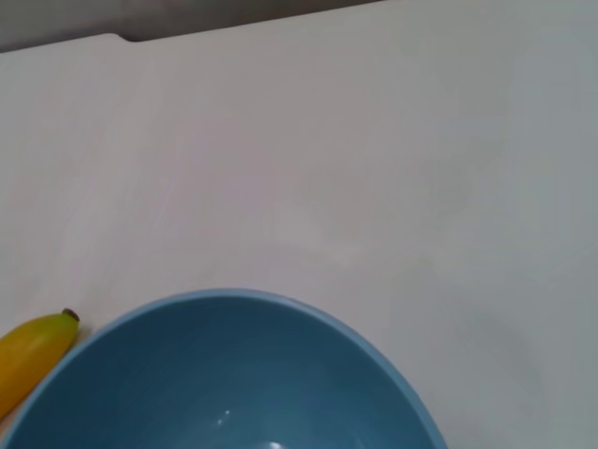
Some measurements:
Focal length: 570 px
Input: At what distance from the camera does the surface at (43,270) appear?
Output: I'd say 42.4 centimeters.
Input: At what distance from the camera does the surface at (401,126) appear?
Output: I'd say 39.5 centimeters.
Input: At what distance from the camera does the surface at (583,100) appear?
Output: I'd say 36.3 centimeters.
Input: At what distance from the camera does the surface at (67,308) appear?
Output: I'd say 40.0 centimeters.
Input: At what distance from the camera does the surface at (41,54) appear?
Output: I'd say 59.7 centimeters.
Input: At what distance from the camera does the surface at (392,126) appear?
Output: I'd say 39.7 centimeters.
